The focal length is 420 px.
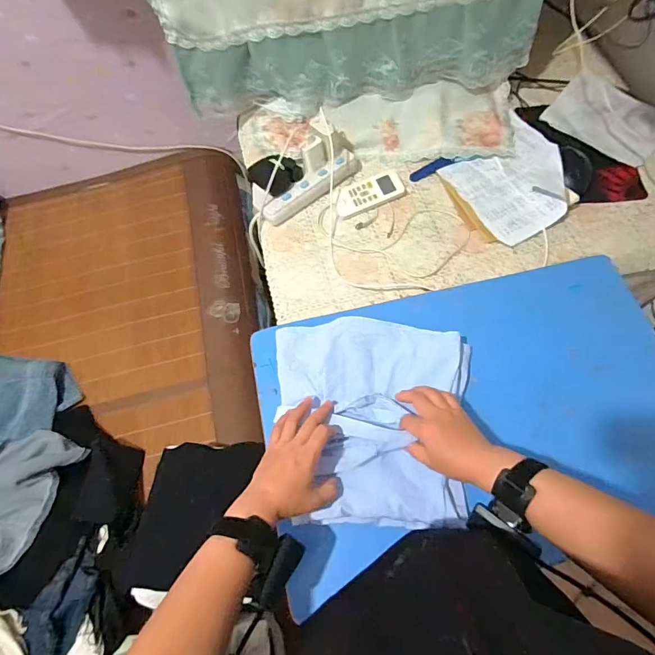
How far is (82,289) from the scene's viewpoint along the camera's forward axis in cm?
114.1

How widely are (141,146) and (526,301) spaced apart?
1123 millimetres

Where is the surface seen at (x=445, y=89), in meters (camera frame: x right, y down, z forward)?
(0.233, -0.471, 0.823)

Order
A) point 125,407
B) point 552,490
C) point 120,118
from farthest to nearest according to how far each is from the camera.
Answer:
point 120,118 > point 125,407 > point 552,490

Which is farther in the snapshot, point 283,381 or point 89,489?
point 89,489

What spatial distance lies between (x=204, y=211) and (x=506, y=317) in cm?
91.8

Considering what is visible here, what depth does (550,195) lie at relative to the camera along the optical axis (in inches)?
28.95

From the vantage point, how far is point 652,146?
2.610ft

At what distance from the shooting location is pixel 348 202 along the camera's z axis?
0.768 m

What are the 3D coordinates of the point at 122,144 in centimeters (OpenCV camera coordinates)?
(-58.7, -52.5, 119.1)

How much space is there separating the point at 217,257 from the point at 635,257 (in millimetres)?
955

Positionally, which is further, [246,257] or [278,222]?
[246,257]

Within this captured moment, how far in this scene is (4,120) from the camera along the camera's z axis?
3.593ft

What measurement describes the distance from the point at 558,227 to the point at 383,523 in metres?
0.591

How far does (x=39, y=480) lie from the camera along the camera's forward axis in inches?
32.48

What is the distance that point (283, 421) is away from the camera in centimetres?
52.4

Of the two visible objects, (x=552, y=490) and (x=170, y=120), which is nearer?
(x=552, y=490)

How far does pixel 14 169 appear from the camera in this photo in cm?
121.6

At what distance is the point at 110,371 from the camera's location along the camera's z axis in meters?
1.034

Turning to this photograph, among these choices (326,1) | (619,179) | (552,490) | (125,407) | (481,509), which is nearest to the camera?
(552,490)

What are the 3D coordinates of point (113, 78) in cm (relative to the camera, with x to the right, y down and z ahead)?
(-54.6, -63.5, 106.2)

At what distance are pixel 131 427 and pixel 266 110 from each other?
0.750 meters

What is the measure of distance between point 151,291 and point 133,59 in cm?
57.2
